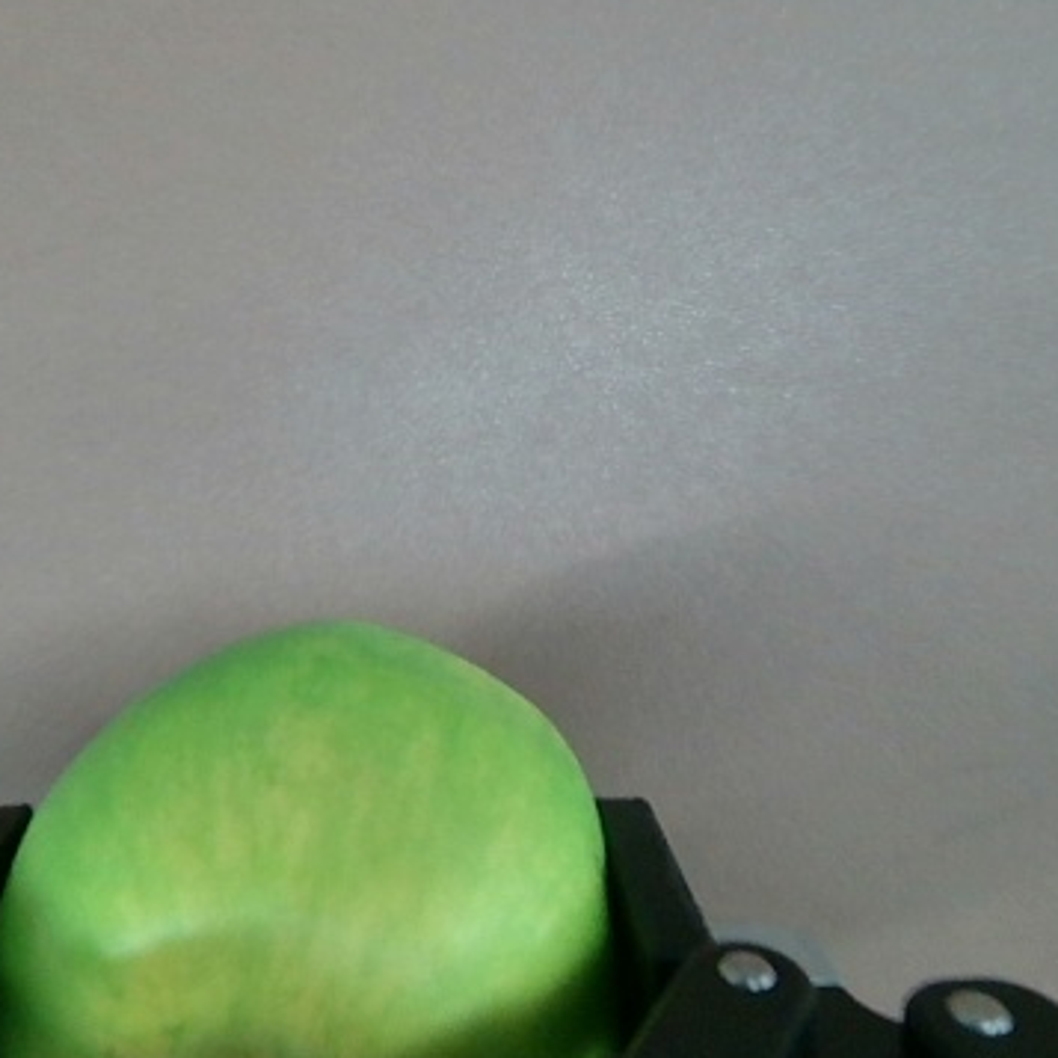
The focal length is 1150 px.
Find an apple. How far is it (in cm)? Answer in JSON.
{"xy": [306, 899], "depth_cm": 11.2}
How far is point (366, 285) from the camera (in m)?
0.229
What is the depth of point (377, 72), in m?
0.232
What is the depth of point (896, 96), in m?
0.225
